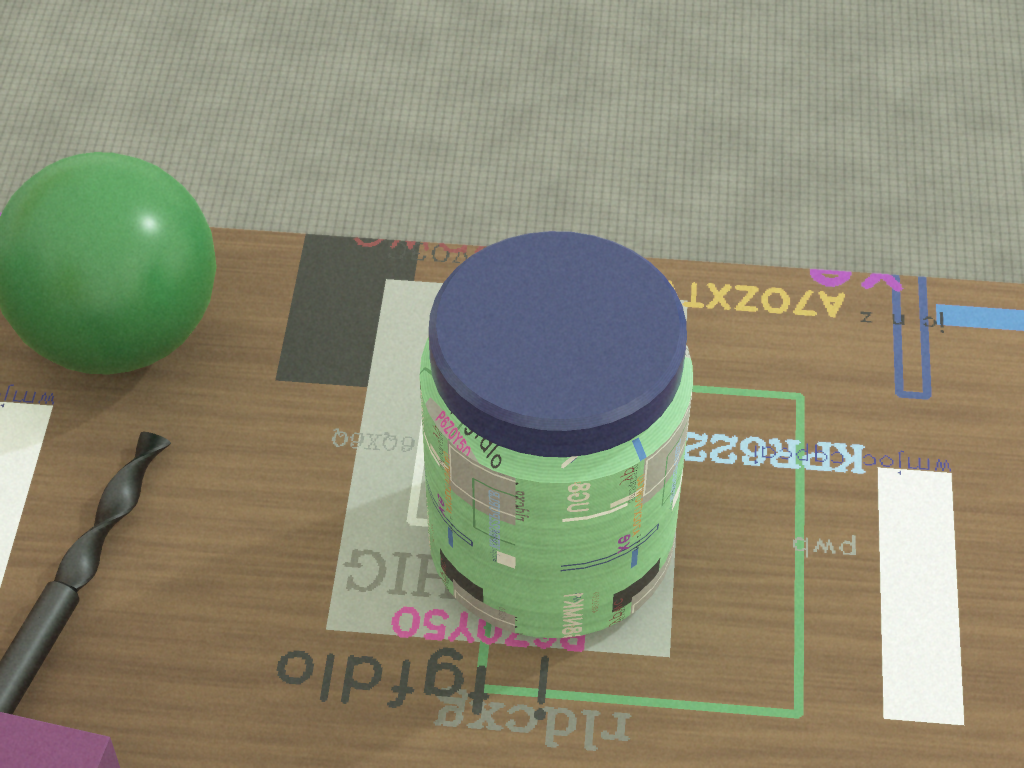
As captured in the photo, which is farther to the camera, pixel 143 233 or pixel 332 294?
pixel 332 294

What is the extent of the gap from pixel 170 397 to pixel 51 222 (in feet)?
0.232

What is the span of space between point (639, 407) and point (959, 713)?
0.138m

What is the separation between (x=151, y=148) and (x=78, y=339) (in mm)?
1447

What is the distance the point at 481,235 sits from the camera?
6.320ft

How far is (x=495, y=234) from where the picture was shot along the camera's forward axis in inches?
75.87

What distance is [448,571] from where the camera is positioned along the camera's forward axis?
56.1cm

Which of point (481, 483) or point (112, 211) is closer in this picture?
point (481, 483)

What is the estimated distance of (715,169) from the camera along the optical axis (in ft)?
6.497

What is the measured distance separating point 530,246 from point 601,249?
18 millimetres

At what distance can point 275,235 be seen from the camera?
2.166 feet

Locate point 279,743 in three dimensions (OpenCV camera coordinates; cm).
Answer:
(-6.3, 9.7, 54.7)

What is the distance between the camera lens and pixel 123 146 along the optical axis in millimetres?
1998

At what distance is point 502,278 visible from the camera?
1.693ft

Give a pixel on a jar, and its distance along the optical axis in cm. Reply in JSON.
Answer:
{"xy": [554, 431], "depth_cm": 48.9}

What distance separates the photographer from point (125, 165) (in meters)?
0.592

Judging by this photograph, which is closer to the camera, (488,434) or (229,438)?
(488,434)

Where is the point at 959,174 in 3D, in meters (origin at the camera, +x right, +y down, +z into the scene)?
(0.438, -0.205, 1.977)
